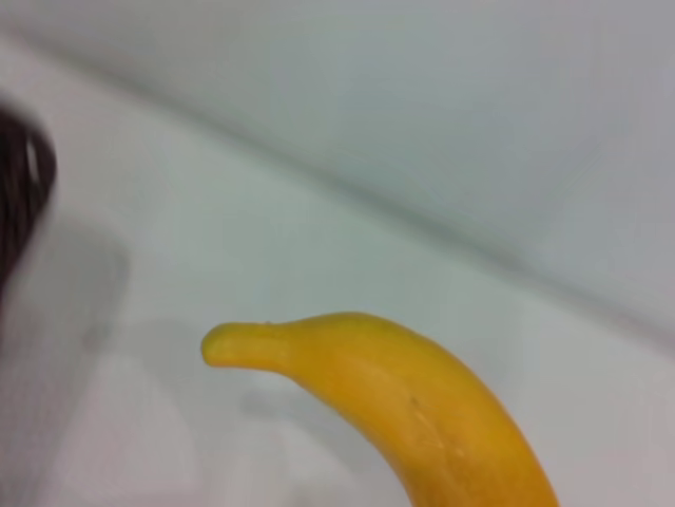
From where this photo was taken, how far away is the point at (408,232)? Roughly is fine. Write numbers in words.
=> Forty centimetres.
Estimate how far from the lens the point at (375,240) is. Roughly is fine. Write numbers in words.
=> Thirty-nine centimetres.
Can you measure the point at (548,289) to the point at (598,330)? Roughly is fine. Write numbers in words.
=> Four centimetres.
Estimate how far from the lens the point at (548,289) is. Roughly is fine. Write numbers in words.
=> Forty centimetres.
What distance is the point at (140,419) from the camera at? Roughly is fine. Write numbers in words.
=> Twenty-nine centimetres.
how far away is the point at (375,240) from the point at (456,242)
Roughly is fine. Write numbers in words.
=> Five centimetres.
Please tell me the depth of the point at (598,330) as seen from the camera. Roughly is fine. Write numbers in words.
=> Thirty-nine centimetres.
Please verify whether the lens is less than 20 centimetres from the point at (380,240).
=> No.
